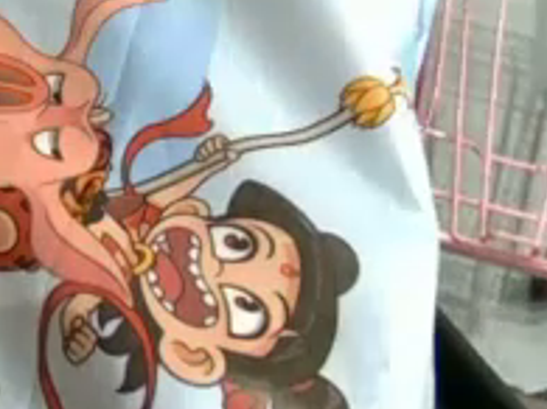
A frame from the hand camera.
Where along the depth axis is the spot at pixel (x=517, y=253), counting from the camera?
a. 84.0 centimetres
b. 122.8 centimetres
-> b
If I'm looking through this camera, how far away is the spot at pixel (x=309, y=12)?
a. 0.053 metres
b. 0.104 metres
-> b
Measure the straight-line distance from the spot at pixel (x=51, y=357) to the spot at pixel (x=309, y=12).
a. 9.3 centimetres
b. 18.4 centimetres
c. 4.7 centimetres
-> c
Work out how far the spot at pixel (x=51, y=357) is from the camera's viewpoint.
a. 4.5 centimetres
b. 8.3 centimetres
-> b
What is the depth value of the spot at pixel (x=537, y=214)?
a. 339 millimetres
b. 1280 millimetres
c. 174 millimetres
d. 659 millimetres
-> b
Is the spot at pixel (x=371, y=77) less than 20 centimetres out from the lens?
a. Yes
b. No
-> a
